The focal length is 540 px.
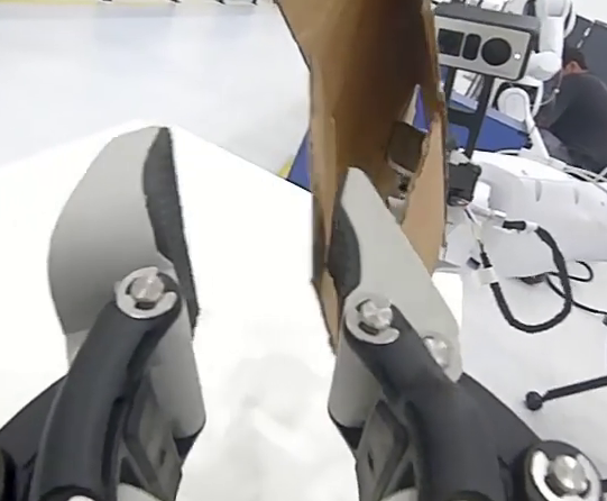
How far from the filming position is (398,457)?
0.08m

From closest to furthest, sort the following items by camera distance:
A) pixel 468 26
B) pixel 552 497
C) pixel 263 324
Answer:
1. pixel 552 497
2. pixel 468 26
3. pixel 263 324

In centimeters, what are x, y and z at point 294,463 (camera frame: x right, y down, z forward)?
(-0.8, 17.0, 45.1)

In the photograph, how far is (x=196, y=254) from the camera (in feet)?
2.08

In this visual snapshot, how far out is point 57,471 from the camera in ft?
0.21

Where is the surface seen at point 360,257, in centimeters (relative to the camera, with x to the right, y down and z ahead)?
(1.1, 0.1, 10.4)

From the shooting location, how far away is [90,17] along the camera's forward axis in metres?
3.73

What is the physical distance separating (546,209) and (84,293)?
46.3cm

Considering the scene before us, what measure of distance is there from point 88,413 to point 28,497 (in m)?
0.01

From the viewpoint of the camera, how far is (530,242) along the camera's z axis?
0.41m

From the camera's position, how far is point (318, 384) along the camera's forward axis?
1.766 feet

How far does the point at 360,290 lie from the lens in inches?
3.83

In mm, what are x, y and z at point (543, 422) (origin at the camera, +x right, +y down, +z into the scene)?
(784, 559, 1864)

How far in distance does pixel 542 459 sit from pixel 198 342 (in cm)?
46.3

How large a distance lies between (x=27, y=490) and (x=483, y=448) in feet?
0.20

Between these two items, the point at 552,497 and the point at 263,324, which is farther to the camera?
the point at 263,324

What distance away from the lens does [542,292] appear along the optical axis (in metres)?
2.77

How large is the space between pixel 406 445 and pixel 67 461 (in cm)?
4.4

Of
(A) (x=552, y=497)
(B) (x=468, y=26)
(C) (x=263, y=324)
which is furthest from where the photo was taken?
(C) (x=263, y=324)

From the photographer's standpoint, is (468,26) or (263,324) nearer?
(468,26)

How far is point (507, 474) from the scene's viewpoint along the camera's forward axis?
0.253 ft

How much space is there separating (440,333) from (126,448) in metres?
0.05
